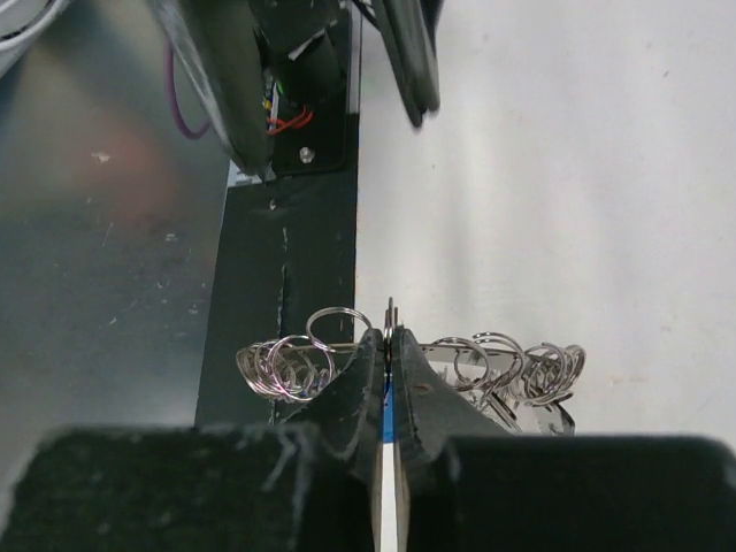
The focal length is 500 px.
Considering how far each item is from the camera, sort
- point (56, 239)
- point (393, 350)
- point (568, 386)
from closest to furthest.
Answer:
point (393, 350) → point (568, 386) → point (56, 239)

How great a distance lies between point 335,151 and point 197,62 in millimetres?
347

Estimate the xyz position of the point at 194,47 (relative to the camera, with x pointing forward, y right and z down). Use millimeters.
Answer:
(114, -39, -52)

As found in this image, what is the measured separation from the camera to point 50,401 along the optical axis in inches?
17.10

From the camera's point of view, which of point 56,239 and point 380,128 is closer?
point 380,128

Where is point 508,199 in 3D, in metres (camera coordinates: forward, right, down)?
(0.402, 0.116, -0.063)

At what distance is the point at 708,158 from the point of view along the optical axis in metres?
0.376

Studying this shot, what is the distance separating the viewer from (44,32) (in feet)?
2.044

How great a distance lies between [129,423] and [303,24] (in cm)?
34.6

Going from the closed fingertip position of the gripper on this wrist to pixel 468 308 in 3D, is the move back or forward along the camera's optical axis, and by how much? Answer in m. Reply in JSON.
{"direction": "forward", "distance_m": 0.227}

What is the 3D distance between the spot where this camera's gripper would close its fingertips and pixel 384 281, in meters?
0.253

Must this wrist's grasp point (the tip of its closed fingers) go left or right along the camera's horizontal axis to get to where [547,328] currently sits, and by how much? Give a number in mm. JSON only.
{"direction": "right", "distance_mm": 126}

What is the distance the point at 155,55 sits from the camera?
564mm

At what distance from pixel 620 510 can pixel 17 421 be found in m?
0.524

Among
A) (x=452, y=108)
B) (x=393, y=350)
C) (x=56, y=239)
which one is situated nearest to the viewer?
(x=393, y=350)

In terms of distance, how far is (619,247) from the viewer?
0.366 metres

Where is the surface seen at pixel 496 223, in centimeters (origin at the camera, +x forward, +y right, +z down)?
(39.7, 10.4, -4.2)

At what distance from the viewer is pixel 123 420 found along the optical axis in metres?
0.411

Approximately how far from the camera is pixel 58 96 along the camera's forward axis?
0.577m

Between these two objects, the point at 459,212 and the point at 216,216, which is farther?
the point at 216,216

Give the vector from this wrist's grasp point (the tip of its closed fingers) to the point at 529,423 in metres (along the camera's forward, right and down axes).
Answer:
(0.188, 0.105, 0.083)

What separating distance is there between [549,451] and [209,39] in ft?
0.405

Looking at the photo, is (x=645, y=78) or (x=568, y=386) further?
(x=645, y=78)

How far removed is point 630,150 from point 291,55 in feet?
0.967

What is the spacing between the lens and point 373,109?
468mm

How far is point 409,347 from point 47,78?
0.651 metres

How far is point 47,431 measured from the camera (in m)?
0.424
